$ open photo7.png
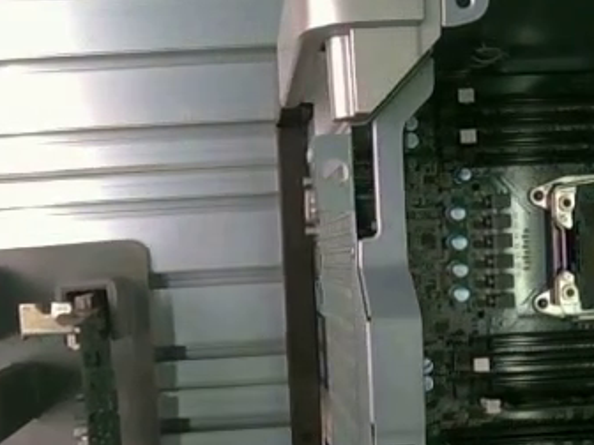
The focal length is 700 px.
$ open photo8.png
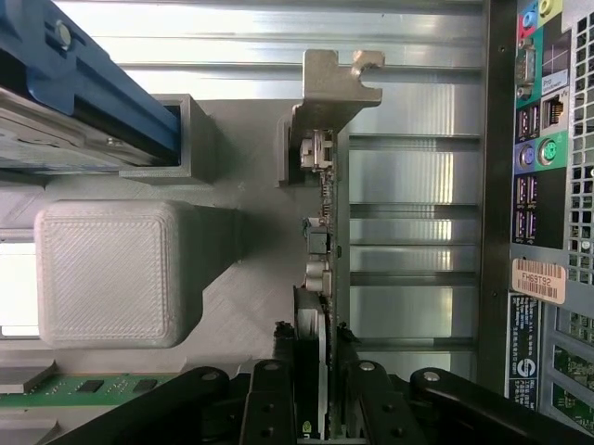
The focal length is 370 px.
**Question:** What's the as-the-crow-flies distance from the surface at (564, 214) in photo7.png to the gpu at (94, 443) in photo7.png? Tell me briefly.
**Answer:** Around 26.0cm.

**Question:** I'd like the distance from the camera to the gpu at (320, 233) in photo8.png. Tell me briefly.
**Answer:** Close to 14.3cm.

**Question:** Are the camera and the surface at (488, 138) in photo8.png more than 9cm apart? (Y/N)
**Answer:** Y

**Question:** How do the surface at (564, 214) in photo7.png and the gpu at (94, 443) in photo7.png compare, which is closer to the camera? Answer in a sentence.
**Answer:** The closer one is the gpu at (94, 443) in photo7.png.

